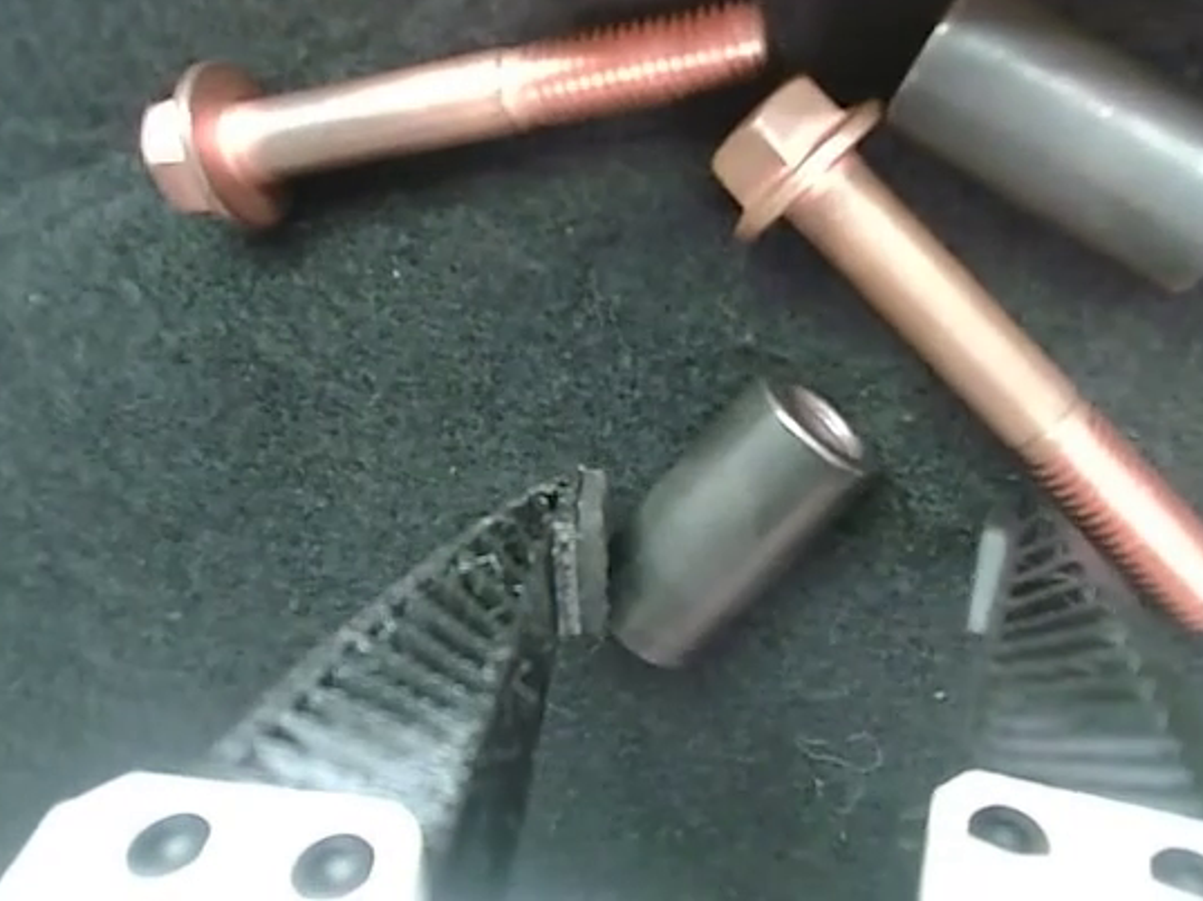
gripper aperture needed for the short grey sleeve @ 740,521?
Approx. 18 mm
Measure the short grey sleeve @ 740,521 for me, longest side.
Approx. 40 mm
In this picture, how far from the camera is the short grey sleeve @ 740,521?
Approx. 120 mm
